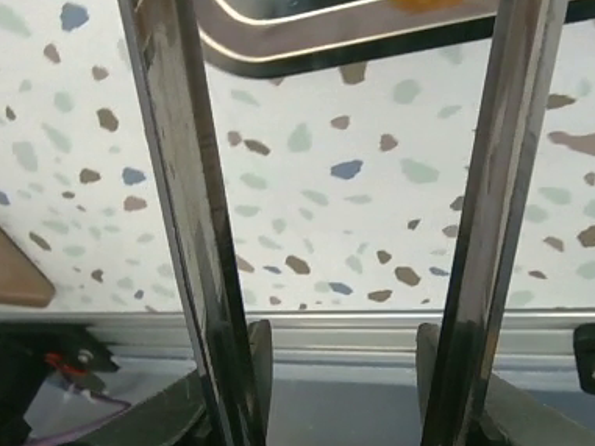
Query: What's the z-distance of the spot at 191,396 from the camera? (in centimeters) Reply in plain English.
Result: In this image, the depth of the spot at 191,396 is roughly 9.6cm.
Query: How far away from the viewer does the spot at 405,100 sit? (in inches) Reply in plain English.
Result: From where the picture was taken, the spot at 405,100 is about 10.8in away.
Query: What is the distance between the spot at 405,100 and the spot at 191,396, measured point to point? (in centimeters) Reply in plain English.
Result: Between the spot at 405,100 and the spot at 191,396, the distance is 20.6cm.
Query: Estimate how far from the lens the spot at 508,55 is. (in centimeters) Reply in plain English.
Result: The distance from the camera to the spot at 508,55 is 6.2cm.
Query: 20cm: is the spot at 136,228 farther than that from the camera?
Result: Yep
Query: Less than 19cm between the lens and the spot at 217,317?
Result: Yep
